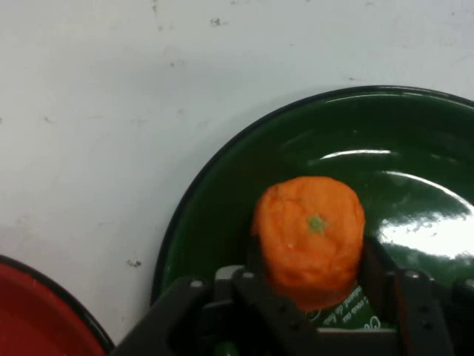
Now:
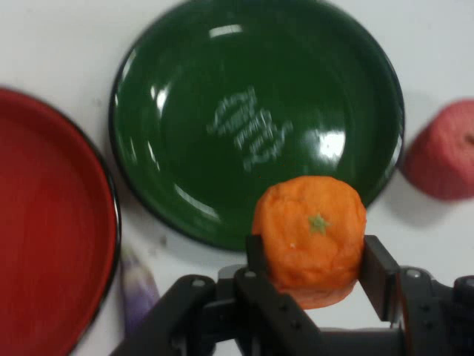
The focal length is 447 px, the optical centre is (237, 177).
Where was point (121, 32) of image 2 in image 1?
[184, 152]
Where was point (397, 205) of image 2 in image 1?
out of view
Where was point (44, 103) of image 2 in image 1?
[60, 292]
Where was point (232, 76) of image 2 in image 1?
hidden
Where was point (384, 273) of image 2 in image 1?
on the gripper
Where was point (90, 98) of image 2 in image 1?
[136, 254]
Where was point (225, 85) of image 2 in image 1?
hidden
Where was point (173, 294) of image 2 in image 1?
on the gripper
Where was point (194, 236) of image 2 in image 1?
out of view
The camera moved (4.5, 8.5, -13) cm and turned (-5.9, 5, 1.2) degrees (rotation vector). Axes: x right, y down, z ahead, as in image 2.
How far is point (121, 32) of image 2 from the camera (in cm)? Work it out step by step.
In image 1: (184, 152)
Lens distortion: small
Corrected for the turn = (184, 152) rotated by (5.9, -5, -1.2) degrees = (142, 106)
Parallax in y = 106 − 32 = 74 px
Pixels from centre = 106 − 177 = -71 px
Depth = (focal length × move down − pixels from centre × move ahead) / parallax = (447 × 8.5 − (-71) × (-13)) / 74 = (3799.5 − 923) / 74 = 2876.5 / 74 = 38.9 cm
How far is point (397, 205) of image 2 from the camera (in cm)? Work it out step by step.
In image 1: out of view, so can't triangulate
Depth ≈ 35.8 cm
